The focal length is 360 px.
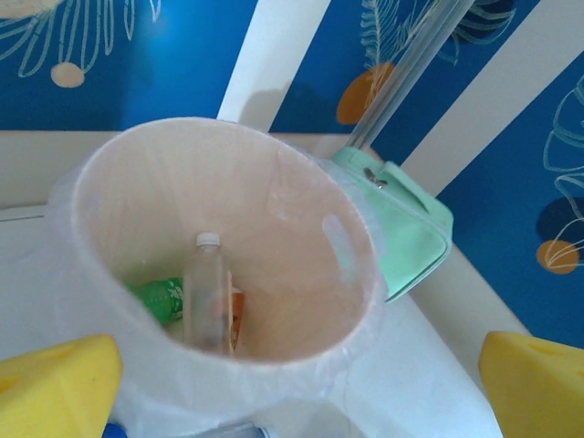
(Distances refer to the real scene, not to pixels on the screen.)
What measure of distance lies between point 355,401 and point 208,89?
550mm

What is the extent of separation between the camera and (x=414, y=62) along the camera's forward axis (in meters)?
0.748

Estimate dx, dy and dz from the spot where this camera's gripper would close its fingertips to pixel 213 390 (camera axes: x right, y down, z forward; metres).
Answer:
(-0.048, 0.067, 0.119)

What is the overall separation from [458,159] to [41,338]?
0.762m

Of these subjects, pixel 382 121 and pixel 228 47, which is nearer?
pixel 228 47

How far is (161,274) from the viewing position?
0.495 m

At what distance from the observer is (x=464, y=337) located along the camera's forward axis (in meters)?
0.767

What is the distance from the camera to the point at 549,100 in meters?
0.601

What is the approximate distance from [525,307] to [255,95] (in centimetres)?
63.7

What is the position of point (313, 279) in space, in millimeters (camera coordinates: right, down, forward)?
(24, 71, 418)

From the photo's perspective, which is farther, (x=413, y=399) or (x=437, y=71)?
(x=437, y=71)

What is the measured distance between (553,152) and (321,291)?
502mm

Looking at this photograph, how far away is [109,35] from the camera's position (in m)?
0.438

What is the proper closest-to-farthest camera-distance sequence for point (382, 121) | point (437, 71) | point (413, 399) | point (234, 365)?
point (234, 365) → point (413, 399) → point (437, 71) → point (382, 121)

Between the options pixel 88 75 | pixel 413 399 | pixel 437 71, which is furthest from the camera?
pixel 437 71

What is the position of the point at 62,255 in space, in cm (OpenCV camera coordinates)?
(-14.2, 2.3, 21.9)

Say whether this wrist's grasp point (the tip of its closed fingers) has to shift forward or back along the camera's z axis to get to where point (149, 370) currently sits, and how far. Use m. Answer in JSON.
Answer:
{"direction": "forward", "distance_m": 0.116}

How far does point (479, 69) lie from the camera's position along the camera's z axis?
67.6cm

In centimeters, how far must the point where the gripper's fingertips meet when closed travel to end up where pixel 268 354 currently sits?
40.0

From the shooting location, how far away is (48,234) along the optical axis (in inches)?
9.36

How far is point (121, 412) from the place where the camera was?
0.255 metres

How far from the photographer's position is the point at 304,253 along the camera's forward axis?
1.419 feet

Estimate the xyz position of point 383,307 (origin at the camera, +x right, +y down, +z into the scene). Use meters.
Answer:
(0.076, 0.074, 0.300)

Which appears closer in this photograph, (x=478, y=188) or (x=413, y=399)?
(x=413, y=399)

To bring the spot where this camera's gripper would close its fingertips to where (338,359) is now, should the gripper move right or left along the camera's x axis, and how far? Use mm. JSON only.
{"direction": "right", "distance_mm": 31}

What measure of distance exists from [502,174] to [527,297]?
234 millimetres

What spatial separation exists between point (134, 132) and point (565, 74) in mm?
661
